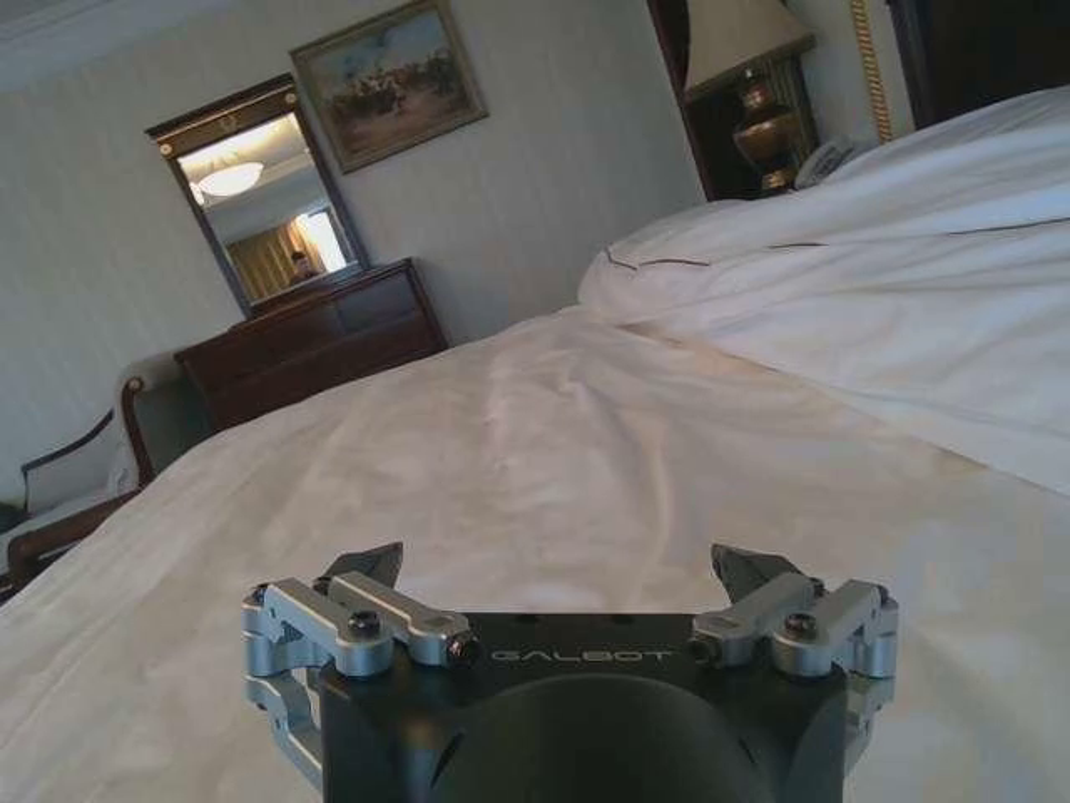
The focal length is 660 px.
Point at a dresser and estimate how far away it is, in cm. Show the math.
Location: (358, 325)
Edges: (195, 381), (426, 298)
Span in the image = sqrt((426 - 195)^2 + (381 - 298)^2) = 245 px
Real span ≈ 112.1 cm
Distance = focal length * real span / span in the image = 660 * 112.1 / 245 = 302.0 cm
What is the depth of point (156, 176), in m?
3.19
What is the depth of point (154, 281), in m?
3.29
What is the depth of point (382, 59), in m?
3.18
